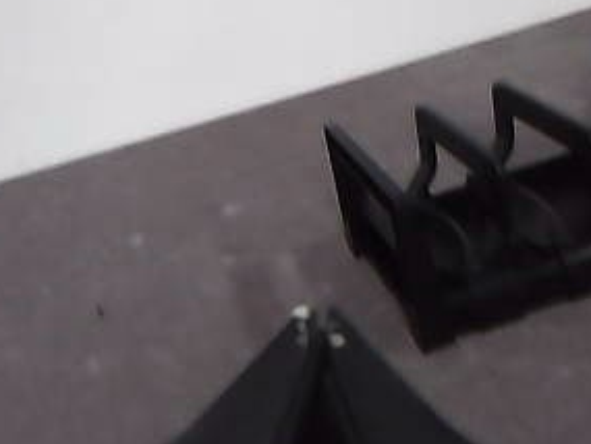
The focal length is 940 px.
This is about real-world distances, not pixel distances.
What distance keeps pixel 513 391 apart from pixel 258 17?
465 mm

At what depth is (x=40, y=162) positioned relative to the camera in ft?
2.526

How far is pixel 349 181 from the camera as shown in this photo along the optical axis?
501 mm

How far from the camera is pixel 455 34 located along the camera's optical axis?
0.839 metres

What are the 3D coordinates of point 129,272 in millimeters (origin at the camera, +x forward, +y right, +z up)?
(569, -99, -30)

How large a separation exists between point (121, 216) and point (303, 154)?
136mm

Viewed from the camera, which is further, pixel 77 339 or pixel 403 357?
pixel 77 339

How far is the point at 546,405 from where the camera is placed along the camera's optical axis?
1.267 feet

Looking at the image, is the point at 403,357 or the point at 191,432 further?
the point at 403,357

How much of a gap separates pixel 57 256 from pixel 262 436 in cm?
53.7

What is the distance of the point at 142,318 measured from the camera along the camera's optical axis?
0.517 m

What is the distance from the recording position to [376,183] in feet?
1.413

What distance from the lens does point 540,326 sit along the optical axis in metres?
0.434

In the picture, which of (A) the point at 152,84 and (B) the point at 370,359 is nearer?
(B) the point at 370,359

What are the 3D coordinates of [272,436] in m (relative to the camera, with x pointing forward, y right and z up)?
(0.096, -0.002, -0.021)

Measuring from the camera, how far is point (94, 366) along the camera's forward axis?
484mm

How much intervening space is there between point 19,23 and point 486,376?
48.6 cm
